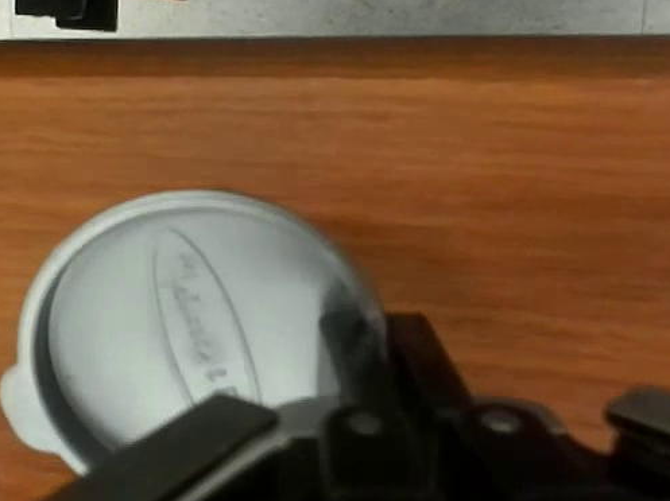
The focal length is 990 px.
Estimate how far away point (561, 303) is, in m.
0.21
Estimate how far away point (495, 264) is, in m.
0.21
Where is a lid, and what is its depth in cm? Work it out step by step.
Location: (185, 292)
Endpoints: (16, 364), (346, 260)
Apparent size = √((346 − 16)² + (364 − 260)²) = 346 px
True size ≈ 6.6 cm
Distance = focal length × true size ÷ apparent size = 990 × 6.6 ÷ 346 = 18.9 cm
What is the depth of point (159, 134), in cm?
22.4
